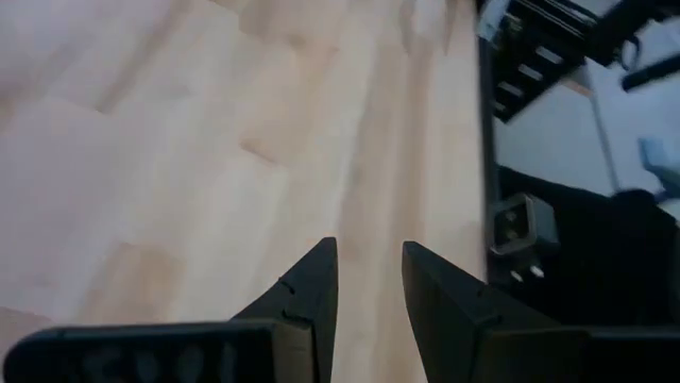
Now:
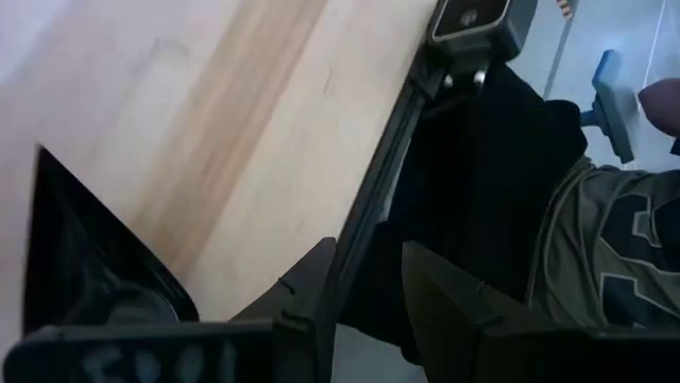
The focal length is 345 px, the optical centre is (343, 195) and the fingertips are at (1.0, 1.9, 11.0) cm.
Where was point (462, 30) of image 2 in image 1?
[510, 241]
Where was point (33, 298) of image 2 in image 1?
out of view
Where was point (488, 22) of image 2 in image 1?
[524, 236]
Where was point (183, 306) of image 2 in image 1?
out of view
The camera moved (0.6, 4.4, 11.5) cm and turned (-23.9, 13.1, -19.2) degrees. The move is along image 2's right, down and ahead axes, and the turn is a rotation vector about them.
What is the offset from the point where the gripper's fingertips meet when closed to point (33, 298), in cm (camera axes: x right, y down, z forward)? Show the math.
Same point in image 1: out of view, so can't triangulate
Depth by eye ≈ 11.0 cm
Right of the camera = (x - centre x) × depth / focal length = (33 - 343) × 11.0 / 345 = -9.9 cm
Down from the camera = (y - centre y) × depth / focal length = (298 - 195) × 11.0 / 345 = 3.3 cm
Offset = (right, down, depth) - fingertips = (-9.9, 3.3, 11.0) - (1.0, 1.9, 11.0) = (-10.9, 1.4, 0.0) cm
Between the fingers? no
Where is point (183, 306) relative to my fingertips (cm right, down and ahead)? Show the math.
Same point in image 1: out of view, so can't triangulate
Depth by eye ≈ 13.6 cm
Right of the camera = (x - centre x) × depth / focal length = (183 - 343) × 13.6 / 345 = -6.3 cm
Down from the camera = (y - centre y) × depth / focal length = (306 - 195) × 13.6 / 345 = 4.4 cm
Offset = (right, down, depth) - fingertips = (-6.3, 4.4, 13.6) - (1.0, 1.9, 11.0) = (-7.3, 2.5, 2.6) cm
Between the fingers? no
